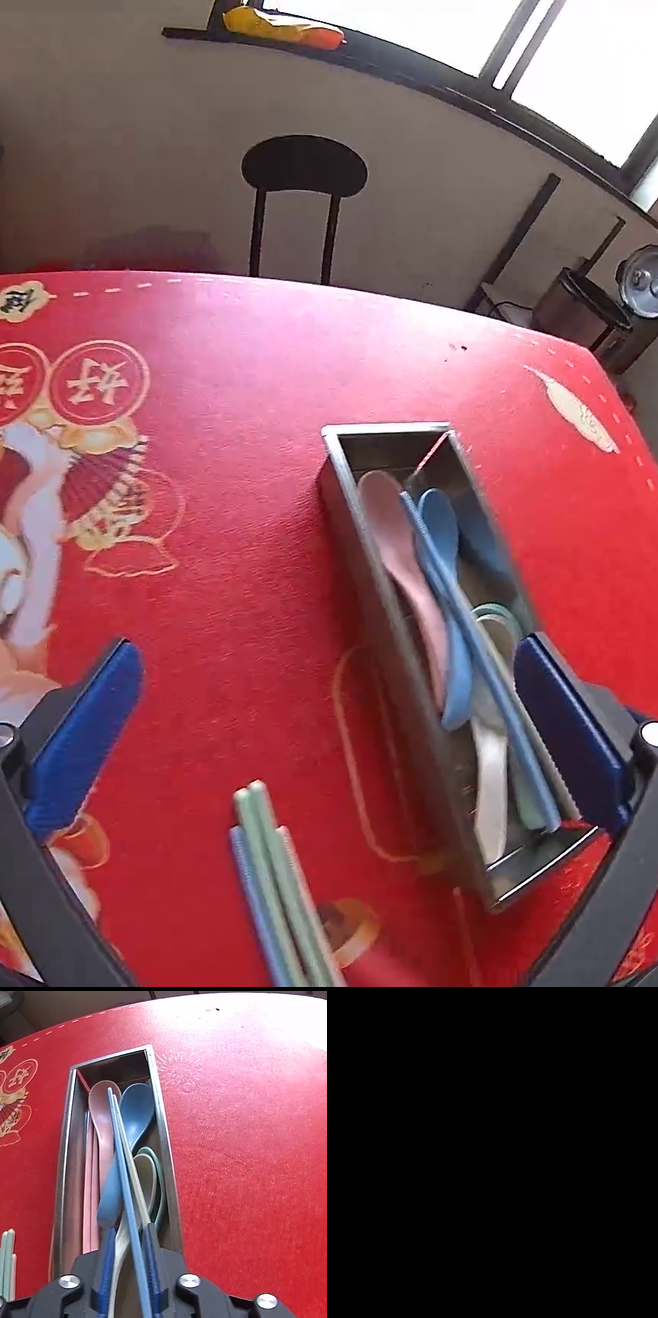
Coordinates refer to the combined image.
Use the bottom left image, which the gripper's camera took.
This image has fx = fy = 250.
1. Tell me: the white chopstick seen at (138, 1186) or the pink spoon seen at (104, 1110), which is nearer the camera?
white chopstick
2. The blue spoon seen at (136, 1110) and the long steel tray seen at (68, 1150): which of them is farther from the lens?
blue spoon
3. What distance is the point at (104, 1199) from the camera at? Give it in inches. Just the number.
7.7
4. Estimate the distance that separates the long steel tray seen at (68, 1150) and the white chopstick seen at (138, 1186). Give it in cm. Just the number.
7.1
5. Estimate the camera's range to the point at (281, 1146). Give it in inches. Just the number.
8.7
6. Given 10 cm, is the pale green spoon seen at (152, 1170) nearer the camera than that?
no
